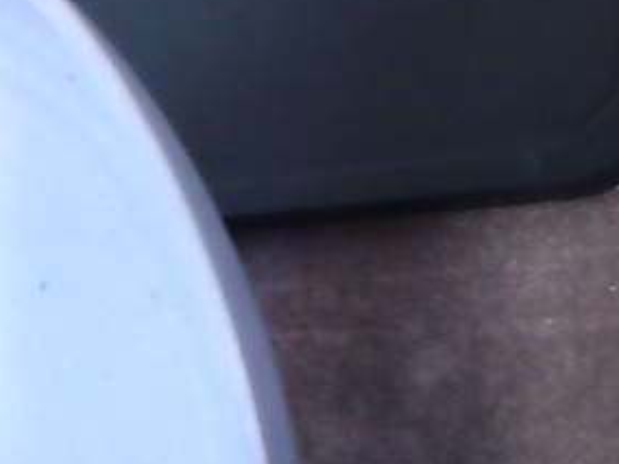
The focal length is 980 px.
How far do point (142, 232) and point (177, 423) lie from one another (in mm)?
27

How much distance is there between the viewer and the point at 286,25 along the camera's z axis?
0.289 m

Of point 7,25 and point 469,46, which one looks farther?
point 469,46

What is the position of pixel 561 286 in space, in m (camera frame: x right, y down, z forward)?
(0.056, 0.012, 0.221)

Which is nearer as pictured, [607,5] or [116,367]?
[116,367]

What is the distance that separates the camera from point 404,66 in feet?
0.854

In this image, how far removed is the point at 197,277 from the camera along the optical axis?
0.096m

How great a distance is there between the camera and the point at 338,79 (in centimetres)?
27.2

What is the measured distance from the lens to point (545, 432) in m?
0.212

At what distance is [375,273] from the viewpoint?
0.250 meters

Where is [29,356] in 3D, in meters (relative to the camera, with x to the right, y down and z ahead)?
(-0.045, 0.020, 0.156)

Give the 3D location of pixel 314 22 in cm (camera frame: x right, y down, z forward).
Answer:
(0.1, -5.8, 28.3)

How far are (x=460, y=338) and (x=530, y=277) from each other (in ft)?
0.070

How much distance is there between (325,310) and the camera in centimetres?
25.5

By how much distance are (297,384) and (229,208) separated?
0.054 meters

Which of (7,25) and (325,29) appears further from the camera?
(325,29)

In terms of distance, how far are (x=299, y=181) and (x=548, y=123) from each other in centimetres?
6.8

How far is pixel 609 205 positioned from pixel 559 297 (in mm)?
23

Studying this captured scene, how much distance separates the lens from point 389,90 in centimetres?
26.1

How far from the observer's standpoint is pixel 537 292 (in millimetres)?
224

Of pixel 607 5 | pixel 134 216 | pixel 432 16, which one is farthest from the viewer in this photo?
pixel 432 16

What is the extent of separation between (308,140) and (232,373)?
18.0 centimetres

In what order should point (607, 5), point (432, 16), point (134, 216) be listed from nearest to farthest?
point (134, 216), point (607, 5), point (432, 16)
